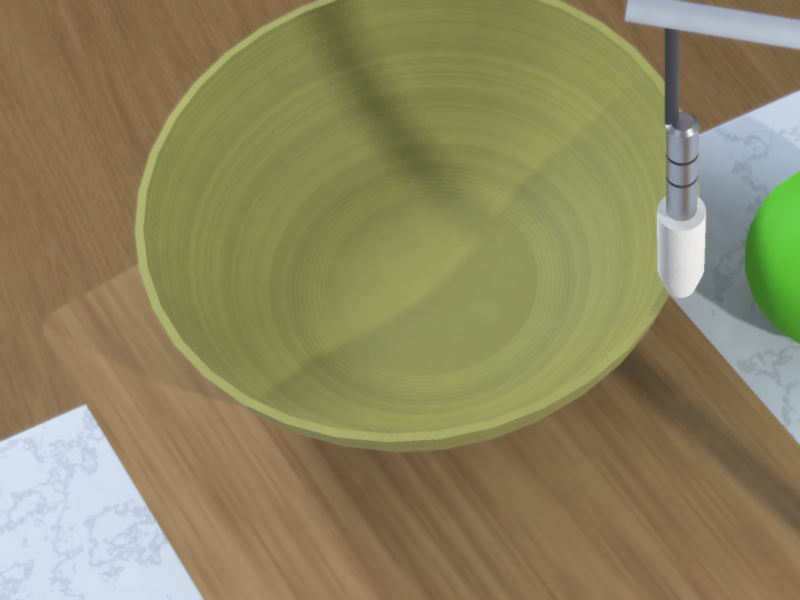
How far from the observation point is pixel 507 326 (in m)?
0.668

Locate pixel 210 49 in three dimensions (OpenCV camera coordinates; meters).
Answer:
(-0.164, -0.217, 1.587)

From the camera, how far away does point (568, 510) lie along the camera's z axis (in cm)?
63.0

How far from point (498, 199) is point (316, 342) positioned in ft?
0.297

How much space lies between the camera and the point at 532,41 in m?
0.685

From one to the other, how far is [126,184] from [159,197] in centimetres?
87.7

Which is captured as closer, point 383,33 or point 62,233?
point 383,33

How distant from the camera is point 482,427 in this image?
0.580 m

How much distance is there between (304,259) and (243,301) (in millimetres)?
34

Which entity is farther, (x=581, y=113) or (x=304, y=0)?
(x=304, y=0)

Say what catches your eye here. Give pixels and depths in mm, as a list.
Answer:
- plug (681, 211): 372 mm

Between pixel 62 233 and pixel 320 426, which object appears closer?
pixel 320 426

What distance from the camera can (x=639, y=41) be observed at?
1.533 m

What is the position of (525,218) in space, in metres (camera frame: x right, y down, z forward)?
(0.047, -0.031, 0.691)

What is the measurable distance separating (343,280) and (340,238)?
1.9cm

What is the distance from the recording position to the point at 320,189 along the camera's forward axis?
70.3cm

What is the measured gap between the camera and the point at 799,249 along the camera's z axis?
23.87 inches

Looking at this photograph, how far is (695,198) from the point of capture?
37.0 cm
